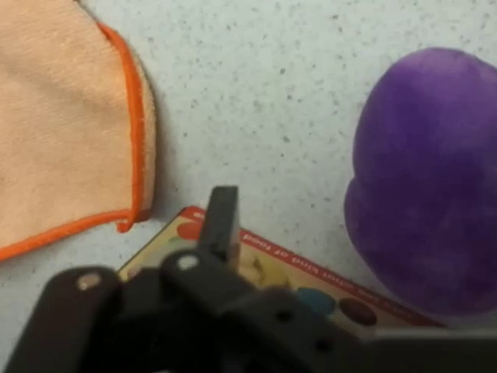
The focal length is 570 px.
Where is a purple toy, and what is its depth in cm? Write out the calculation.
Position in the image: (448, 189)
Edges: (439, 313), (457, 51)
Size in pixels = √((457 − 439)² + (313 − 51)²) = 263 px
True size ≈ 8.6 cm
Depth = focal length × true size ÷ size in pixels = 570 × 8.6 ÷ 263 = 18.6 cm
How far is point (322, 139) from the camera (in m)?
0.229
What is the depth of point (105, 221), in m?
0.260
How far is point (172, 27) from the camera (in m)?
0.235
